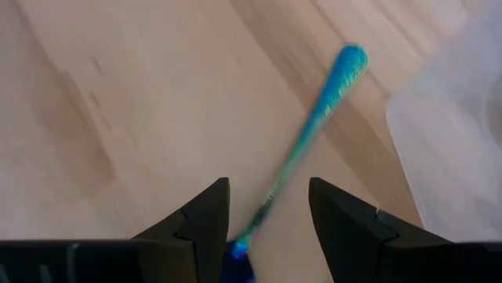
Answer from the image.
**Do I correct left or right to get aligned with the iridescent spoon?
A) right B) left**
A) right

**Identify whether the end effector should move up or down in the wrist image to point at the iridescent spoon.
A) down B) up**
B) up

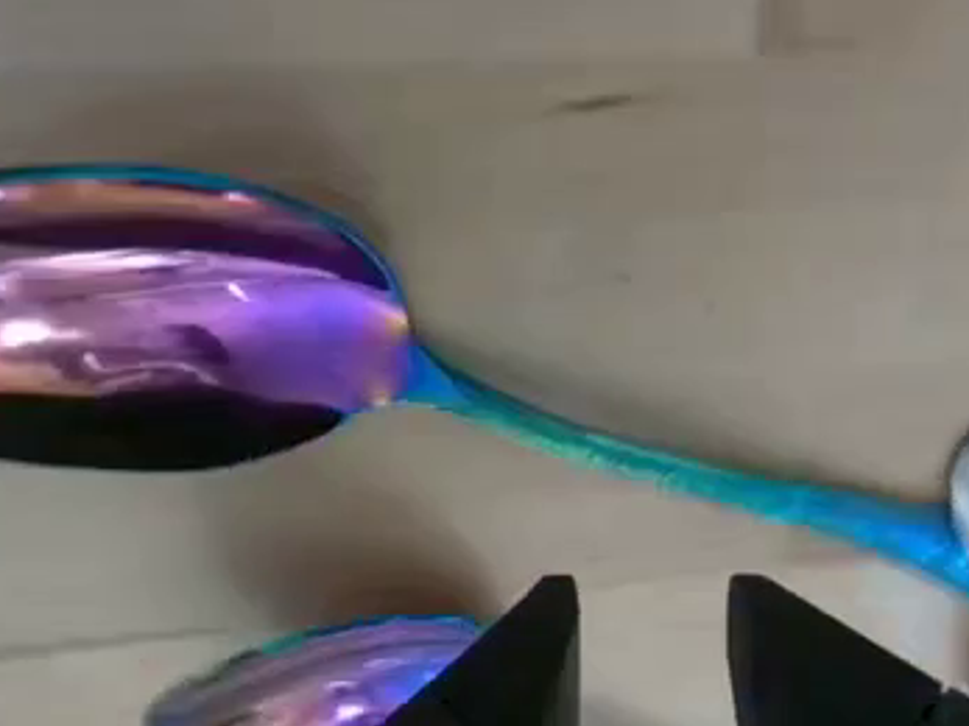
**Do I correct left or right to get aligned with the iridescent spoon at (135, 319)?
A) right B) left**
B) left

**Identify whether the end effector should move up or down in the wrist image to point at the iridescent spoon at (135, 319).
A) up B) down**
A) up

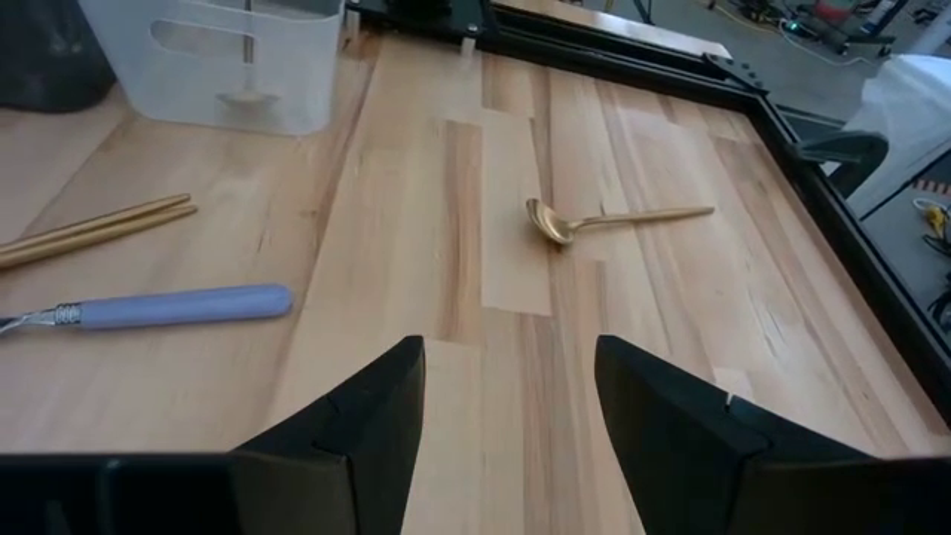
**Do I correct left or right to get aligned with the lavender handle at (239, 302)?
A) right B) left**
B) left

